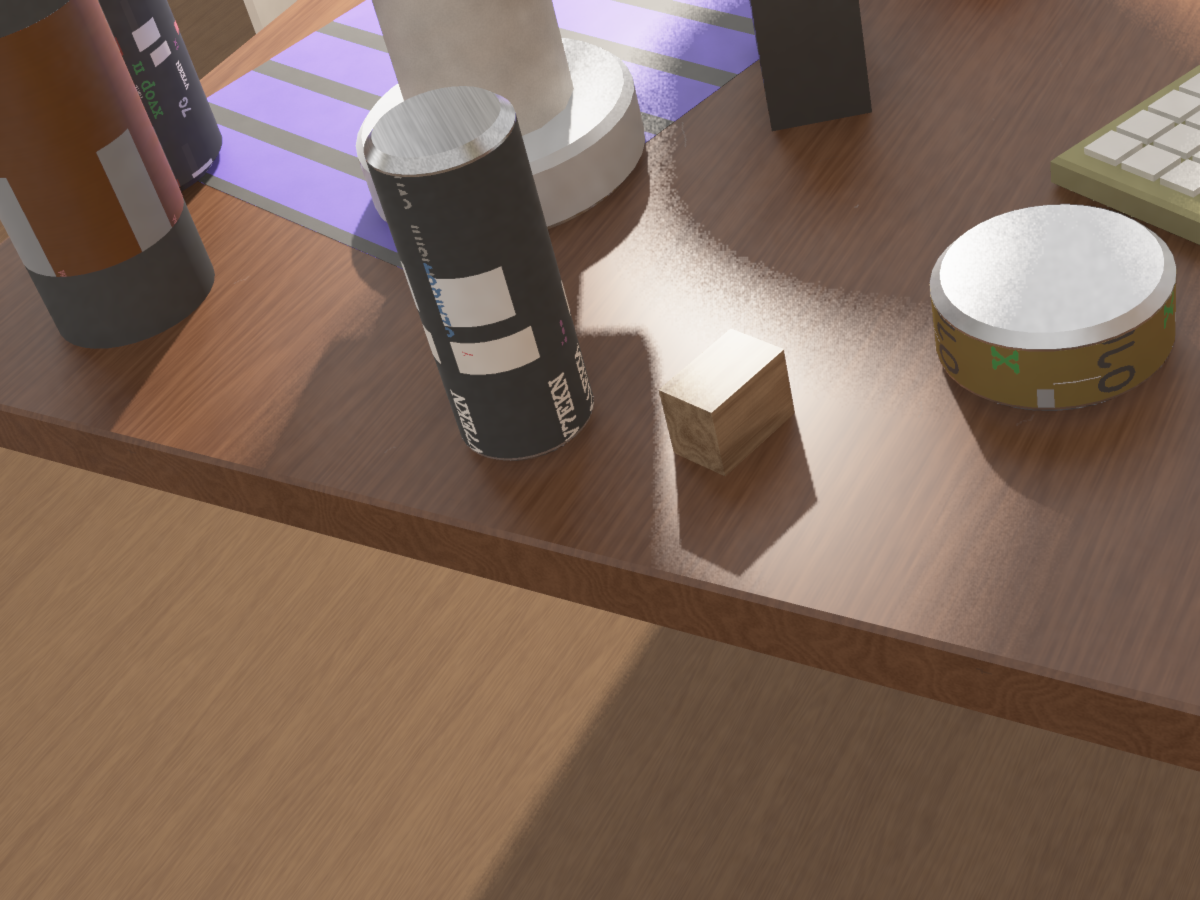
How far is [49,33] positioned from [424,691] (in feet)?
3.109

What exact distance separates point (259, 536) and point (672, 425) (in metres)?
1.205

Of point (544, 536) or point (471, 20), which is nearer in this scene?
point (544, 536)

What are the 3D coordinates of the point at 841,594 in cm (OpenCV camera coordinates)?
(7.9, 4.7, 54.7)

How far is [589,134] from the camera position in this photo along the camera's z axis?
73.7 cm

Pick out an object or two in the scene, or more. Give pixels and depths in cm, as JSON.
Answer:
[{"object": "can", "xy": [481, 269], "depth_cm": 57.2}]

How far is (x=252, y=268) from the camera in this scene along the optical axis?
77.9 centimetres

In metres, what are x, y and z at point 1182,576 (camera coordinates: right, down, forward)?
(0.181, 0.039, 0.522)

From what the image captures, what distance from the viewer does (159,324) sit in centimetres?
75.1

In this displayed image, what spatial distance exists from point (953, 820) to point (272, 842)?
57.1 cm

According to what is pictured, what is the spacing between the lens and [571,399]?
0.622 metres

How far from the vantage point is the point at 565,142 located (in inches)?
28.92

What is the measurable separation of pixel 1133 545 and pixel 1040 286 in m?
0.104

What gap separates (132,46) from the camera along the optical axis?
0.795 m

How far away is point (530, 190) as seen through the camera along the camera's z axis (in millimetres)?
575

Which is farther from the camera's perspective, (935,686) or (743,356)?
(743,356)

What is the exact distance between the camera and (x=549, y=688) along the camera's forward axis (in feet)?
4.924

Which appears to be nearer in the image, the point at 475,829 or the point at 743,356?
the point at 743,356
